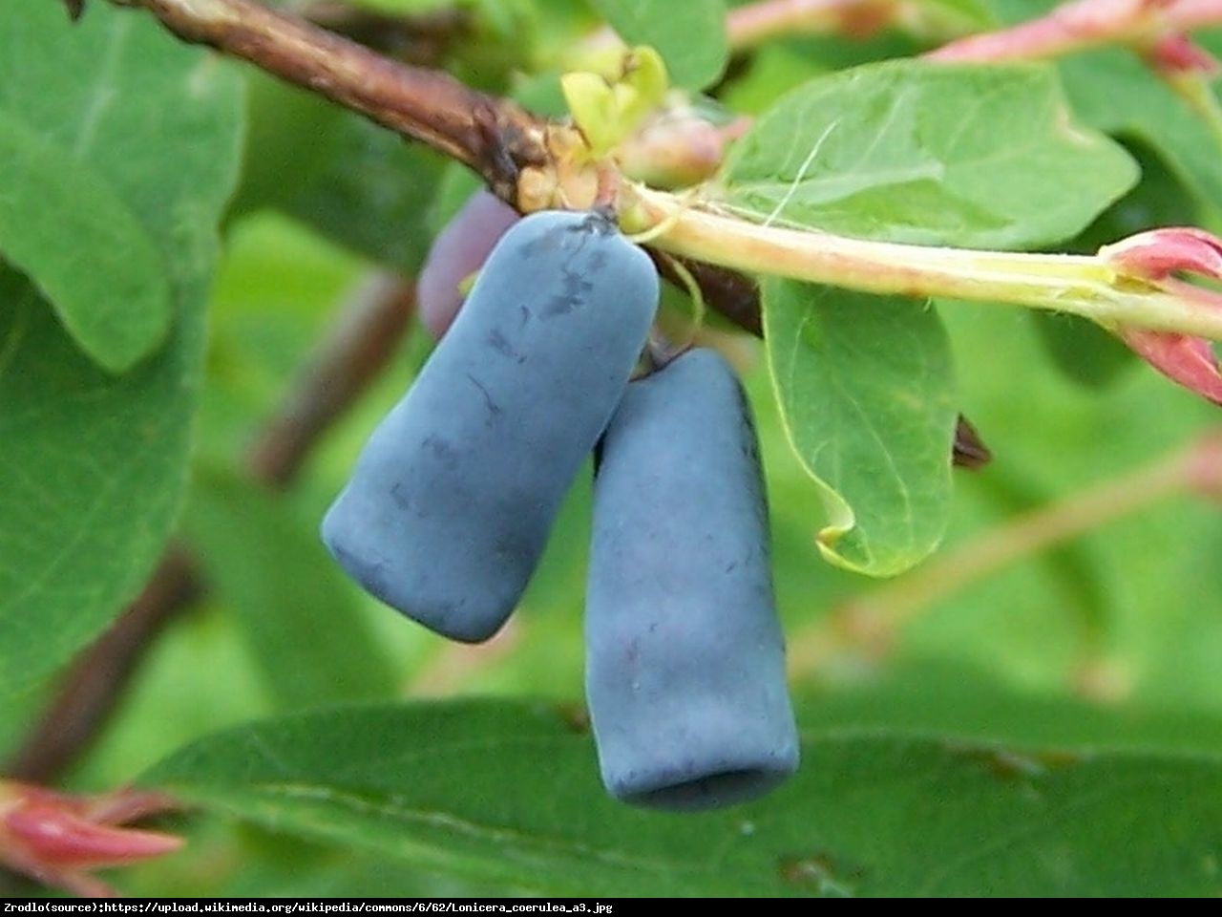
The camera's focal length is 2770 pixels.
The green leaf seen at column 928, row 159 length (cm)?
2.0 cm

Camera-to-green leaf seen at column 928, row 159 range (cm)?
14.0 cm

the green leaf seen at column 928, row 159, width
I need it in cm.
0.9 cm

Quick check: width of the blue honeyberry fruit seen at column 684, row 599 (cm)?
0.8 cm

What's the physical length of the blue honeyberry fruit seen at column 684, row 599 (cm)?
2.0 cm

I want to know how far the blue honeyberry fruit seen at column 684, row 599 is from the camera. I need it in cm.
12.4 cm

